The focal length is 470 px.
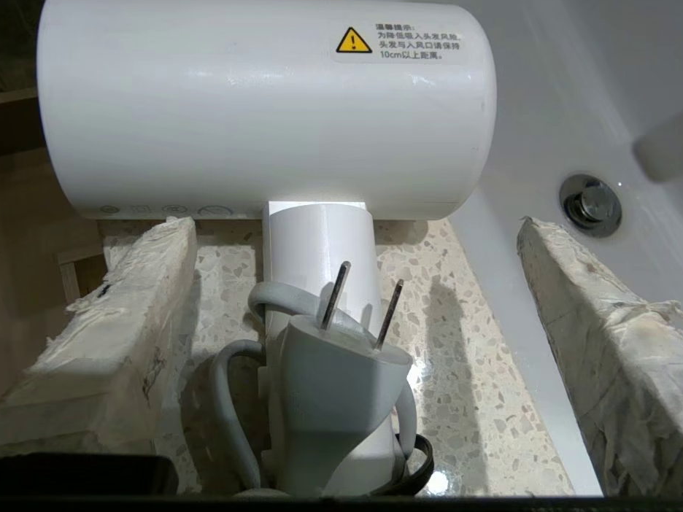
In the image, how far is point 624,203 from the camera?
0.41 m

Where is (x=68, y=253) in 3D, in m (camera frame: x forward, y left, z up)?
(0.709, 0.425, 0.004)

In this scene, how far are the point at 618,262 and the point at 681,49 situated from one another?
167mm

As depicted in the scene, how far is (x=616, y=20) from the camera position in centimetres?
40.0

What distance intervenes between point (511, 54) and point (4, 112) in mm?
692

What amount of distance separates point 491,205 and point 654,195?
0.14 m

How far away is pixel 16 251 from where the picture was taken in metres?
0.69

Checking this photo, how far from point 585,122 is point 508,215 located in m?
0.12

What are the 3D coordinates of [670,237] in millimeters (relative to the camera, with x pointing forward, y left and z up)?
(396, -272, 15)

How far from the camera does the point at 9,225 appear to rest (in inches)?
27.81

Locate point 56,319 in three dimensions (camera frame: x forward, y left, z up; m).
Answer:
(0.675, 0.423, -0.095)

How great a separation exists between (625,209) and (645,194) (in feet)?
0.07

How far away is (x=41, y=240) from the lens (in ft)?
2.32

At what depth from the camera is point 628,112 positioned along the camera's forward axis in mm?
412

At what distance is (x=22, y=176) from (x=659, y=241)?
860 mm

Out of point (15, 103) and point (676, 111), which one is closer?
point (676, 111)

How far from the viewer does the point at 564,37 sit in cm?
43.8

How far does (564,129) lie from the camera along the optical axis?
1.388 ft

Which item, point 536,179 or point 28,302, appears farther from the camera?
point 28,302

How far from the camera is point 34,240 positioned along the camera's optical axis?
70.6cm

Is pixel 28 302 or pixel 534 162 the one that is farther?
pixel 28 302
